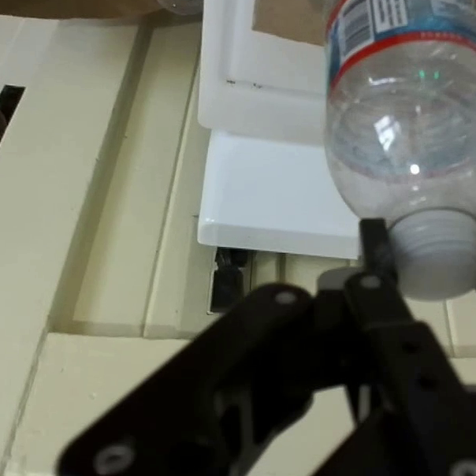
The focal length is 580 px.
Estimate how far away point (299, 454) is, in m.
0.417
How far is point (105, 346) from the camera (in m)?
0.422
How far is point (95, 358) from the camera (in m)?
0.415
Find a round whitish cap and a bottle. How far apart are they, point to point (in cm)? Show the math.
Round whitish cap: pixel (436, 238), depth ~ 15.4 cm
Bottle: pixel (423, 132), depth ~ 16.6 cm
Difference across the image ~ 3.0 cm
Depth difference = 16.6 - 15.4 = 1.2 cm
Total distance = sqrt(difference across the image**2 + depth difference**2) = sqrt(3.0**2 + 1.2**2) = 3.2 cm
